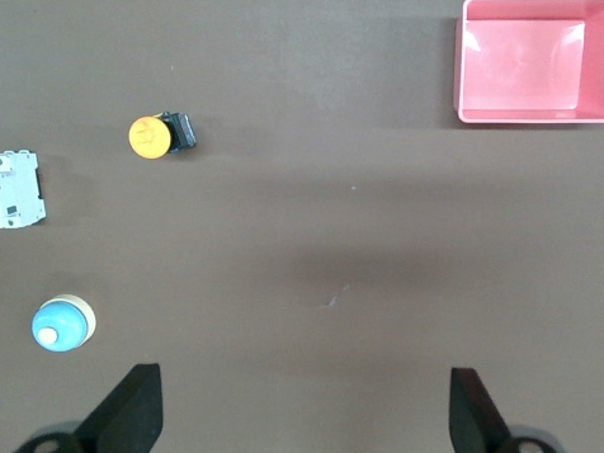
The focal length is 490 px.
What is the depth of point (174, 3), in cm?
50.2
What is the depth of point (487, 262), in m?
0.55
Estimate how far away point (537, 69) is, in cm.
50.2
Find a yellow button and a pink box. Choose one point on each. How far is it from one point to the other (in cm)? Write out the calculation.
Yellow button: pixel (150, 135), depth ≈ 45.4 cm
Pink box: pixel (538, 59), depth ≈ 50.0 cm
Gap in the image plane ≈ 38.8 cm
Depth gap = 50.0 - 45.4 = 4.6 cm
Distance = √(gap in the image plane² + depth gap²) = √(38.8² + 4.6²) = 39.1 cm
